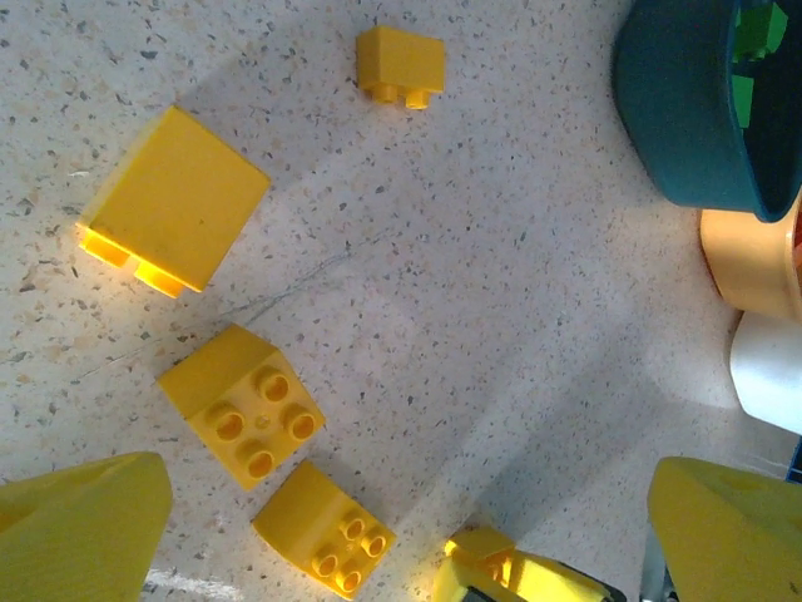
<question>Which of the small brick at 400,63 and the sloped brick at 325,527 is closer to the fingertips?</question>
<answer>the sloped brick</answer>
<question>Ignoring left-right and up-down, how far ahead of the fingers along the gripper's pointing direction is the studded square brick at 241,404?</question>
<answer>about 4.1cm</answer>
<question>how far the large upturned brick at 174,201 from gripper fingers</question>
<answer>about 9.0cm</answer>
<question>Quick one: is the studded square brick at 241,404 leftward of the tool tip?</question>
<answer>yes</answer>
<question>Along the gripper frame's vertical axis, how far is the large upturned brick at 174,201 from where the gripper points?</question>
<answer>up: 3.9cm</answer>
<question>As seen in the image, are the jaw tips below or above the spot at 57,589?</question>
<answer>above</answer>
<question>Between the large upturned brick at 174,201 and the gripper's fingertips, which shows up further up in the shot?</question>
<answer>the large upturned brick at 174,201</answer>
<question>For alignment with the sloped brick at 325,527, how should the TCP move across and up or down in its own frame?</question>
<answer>left: 3.1cm / down: 8.9cm</answer>
